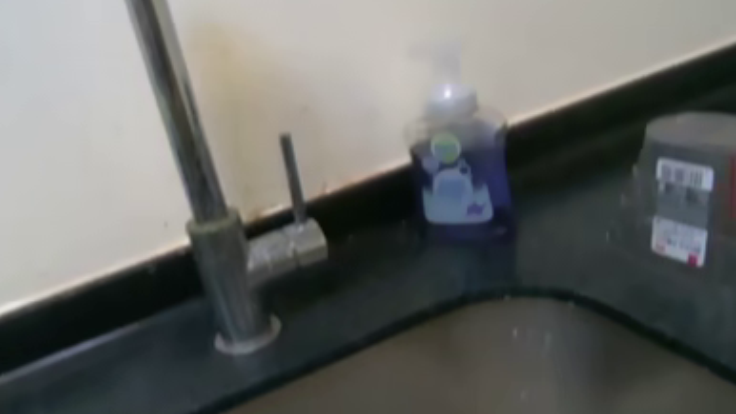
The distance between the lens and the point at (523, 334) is 45.1 cm.
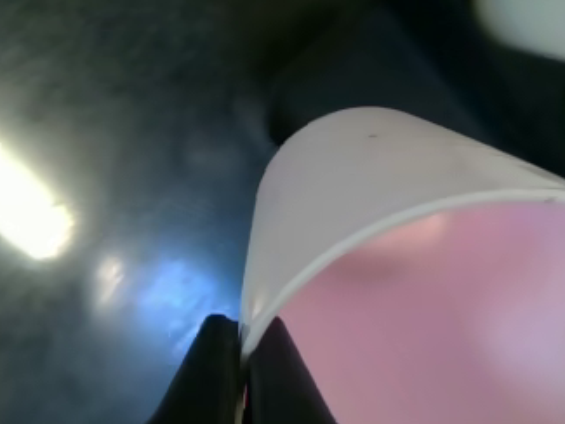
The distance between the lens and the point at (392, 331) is 16.1 cm.
